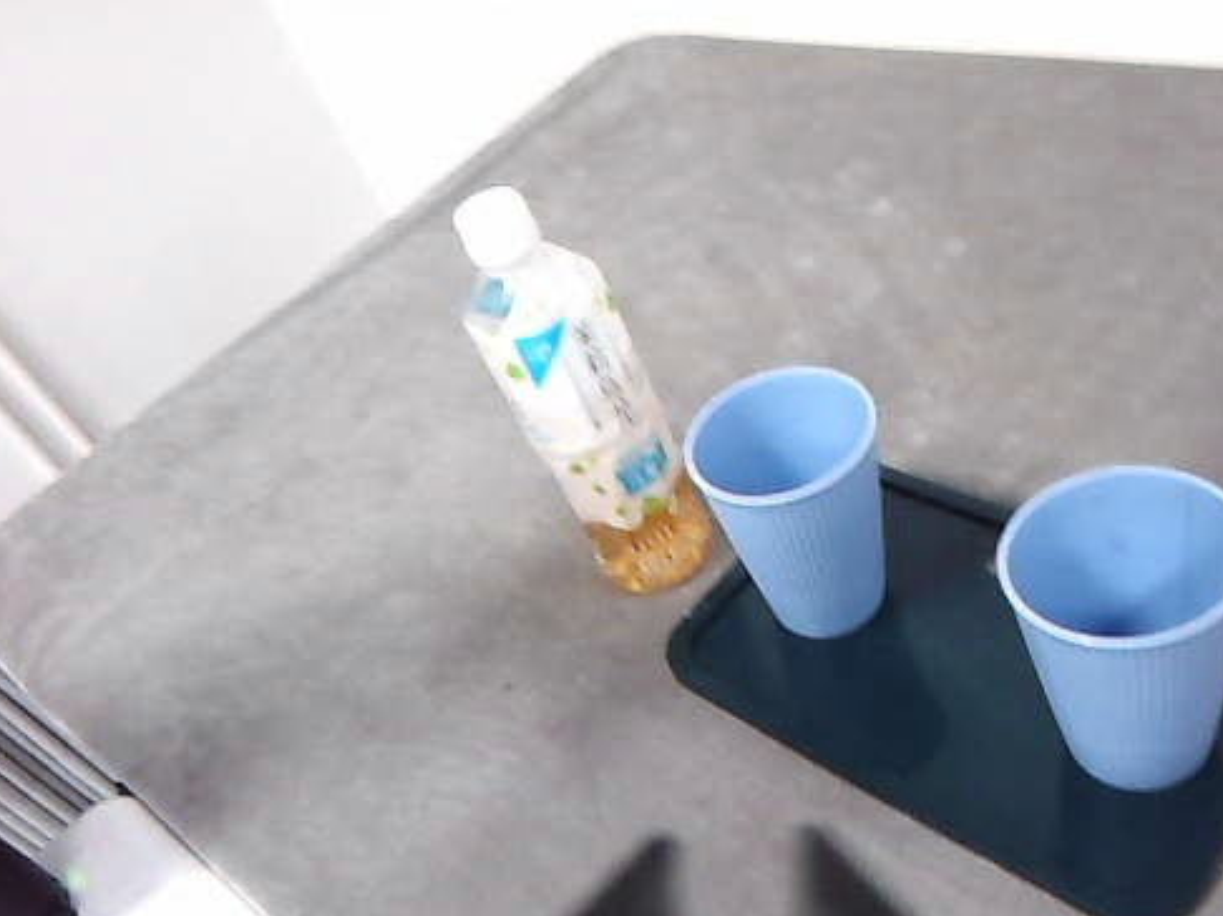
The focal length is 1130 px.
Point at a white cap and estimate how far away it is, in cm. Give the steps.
Pixel: (497, 227)
Edge pixels: (478, 191), (514, 263)
Size in pixels = sqrt((514 - 478)^2 + (263 - 191)^2) = 80 px
True size: about 3.4 cm
Distance = focal length * true size / size in pixels = 1130 * 3.4 / 80 = 48.0 cm
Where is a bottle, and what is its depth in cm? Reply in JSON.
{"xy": [542, 315], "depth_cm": 48.4}
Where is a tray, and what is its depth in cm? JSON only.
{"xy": [922, 705], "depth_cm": 49.8}
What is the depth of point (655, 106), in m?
0.958
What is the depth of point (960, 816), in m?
0.458
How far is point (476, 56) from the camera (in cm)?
122.2
